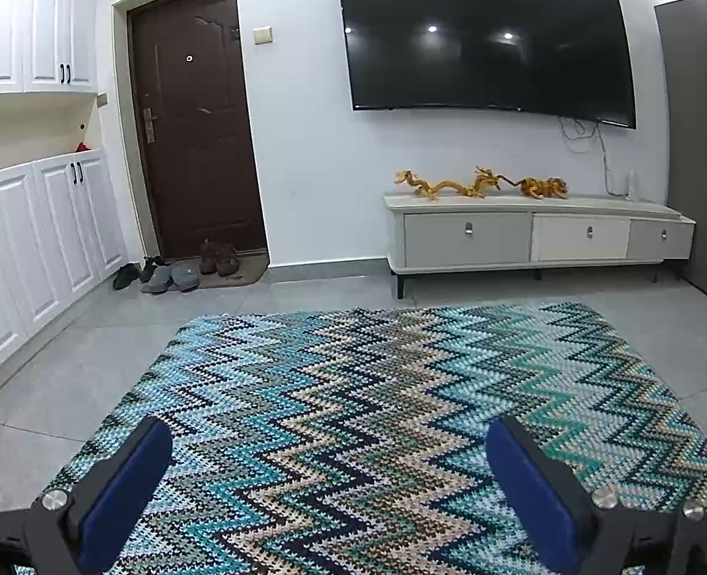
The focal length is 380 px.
**Question:** How far back is the spot at (220, 124) relative to the spot at (326, 181), as seen by the camera (m)?
**Answer:** Approximately 0.41 meters.

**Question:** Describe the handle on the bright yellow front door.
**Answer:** The door is dark brown, with a metal handle.

**Question:** Of the two, the spot at (362, 569) and the zigzag blanket at (366, 448), which one is farther back?
**Answer:** The zigzag blanket at (366, 448) is farther.

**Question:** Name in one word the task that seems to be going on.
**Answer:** Unclear

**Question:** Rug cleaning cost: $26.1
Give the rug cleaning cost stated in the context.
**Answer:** $26.1

**Question:** Could you check if the spot at (227, 127) is closer to the camera than 1.3 meters?
**Answer:** Nope.

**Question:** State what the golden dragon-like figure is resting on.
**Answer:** The low TV cabinet

